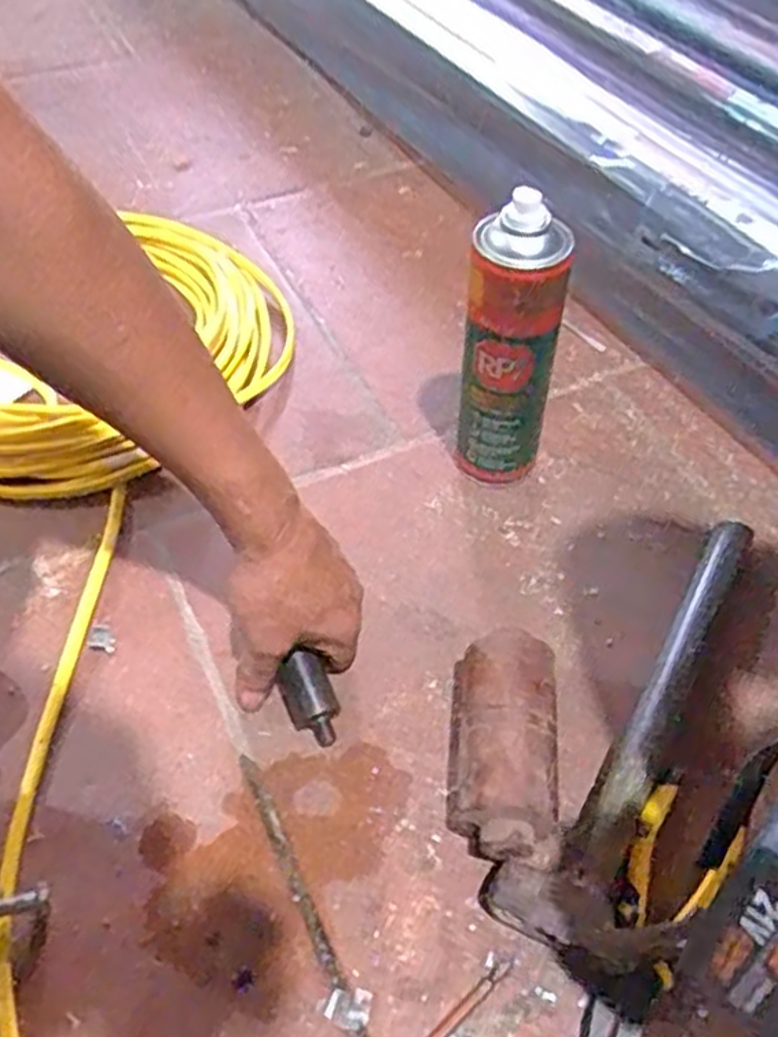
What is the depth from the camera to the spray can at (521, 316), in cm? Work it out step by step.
Edge pixels: (532, 187), (487, 482)
Actual size parallel to the image plane ≈ 20.7 cm
Apparent size = √((532 − 487)² + (482 − 187)²) = 298 px
Focal length ≈ 860 px
Distance = focal length × actual size ÷ apparent size = 860 × 20.7 ÷ 298 = 59.7 cm
